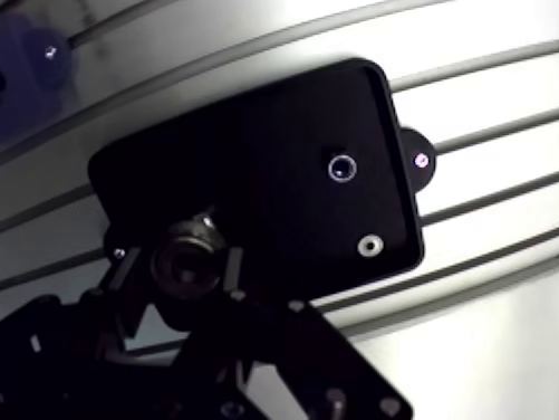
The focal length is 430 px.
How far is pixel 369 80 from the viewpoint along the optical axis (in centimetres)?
25.4

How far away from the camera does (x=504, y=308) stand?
321 mm

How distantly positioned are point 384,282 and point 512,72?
0.605ft

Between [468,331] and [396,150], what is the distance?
0.179 meters

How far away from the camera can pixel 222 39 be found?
248mm

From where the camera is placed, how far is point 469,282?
1.058 feet

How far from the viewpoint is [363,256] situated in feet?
0.996

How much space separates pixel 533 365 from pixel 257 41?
0.383 metres

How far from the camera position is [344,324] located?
0.337m

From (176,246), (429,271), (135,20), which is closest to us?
(176,246)

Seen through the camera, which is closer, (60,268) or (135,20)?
(135,20)

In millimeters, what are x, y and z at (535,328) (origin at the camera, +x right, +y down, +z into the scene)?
(235, 107, 330)

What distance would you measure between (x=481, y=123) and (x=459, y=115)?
0.73 inches

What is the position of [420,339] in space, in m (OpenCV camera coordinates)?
(0.118, 0.107, 0.332)

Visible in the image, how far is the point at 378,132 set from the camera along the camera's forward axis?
269mm

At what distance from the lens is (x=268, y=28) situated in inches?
9.64

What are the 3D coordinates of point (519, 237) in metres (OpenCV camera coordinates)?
(0.193, 0.021, 0.305)

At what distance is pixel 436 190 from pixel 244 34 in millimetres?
168

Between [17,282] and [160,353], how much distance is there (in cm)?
14.5

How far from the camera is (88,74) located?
0.832ft

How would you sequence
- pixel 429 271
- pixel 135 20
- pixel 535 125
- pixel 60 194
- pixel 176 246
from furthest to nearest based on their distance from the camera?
1. pixel 429 271
2. pixel 60 194
3. pixel 535 125
4. pixel 135 20
5. pixel 176 246

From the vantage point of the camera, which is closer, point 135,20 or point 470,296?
point 135,20

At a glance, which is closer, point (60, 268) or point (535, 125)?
point (535, 125)
